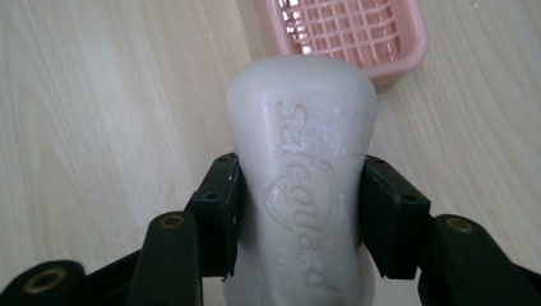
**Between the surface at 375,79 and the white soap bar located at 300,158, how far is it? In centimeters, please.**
roughly 10.4cm

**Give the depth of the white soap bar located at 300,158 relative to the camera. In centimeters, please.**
roughly 7.5cm

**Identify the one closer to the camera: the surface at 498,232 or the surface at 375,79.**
the surface at 375,79

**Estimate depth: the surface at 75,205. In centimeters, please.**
roughly 16.4cm

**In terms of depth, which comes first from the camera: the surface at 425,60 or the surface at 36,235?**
the surface at 36,235

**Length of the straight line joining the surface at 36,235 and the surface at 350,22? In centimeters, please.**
roughly 22.7cm

